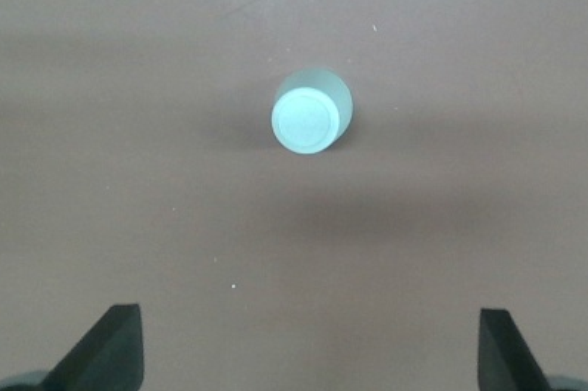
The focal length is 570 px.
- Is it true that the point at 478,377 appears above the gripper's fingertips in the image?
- no
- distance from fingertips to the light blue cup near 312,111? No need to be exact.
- about 32 centimeters
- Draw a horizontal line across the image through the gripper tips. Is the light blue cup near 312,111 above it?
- yes
